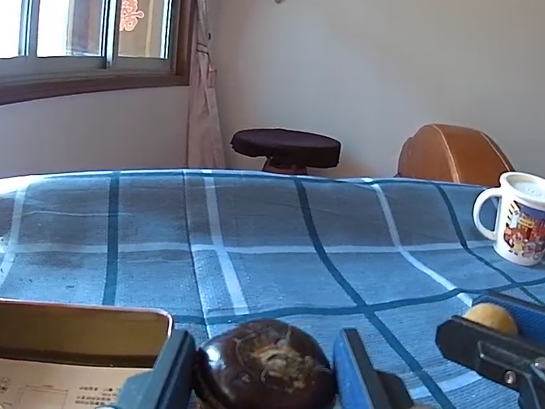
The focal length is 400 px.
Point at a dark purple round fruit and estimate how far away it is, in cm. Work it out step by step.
Pixel: (261, 377)
Opposite edges: (202, 404), (326, 357)
Apparent span = sqrt((326 - 202)^2 + (404 - 357)^2) = 133 px
Real span ≈ 3.8 cm
Depth = focal length * real span / apparent span = 400 * 3.8 / 133 = 11.4 cm
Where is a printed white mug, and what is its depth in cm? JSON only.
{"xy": [530, 201], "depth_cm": 40.6}
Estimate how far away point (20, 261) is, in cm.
33.0
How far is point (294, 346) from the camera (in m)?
0.114
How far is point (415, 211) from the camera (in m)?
0.487
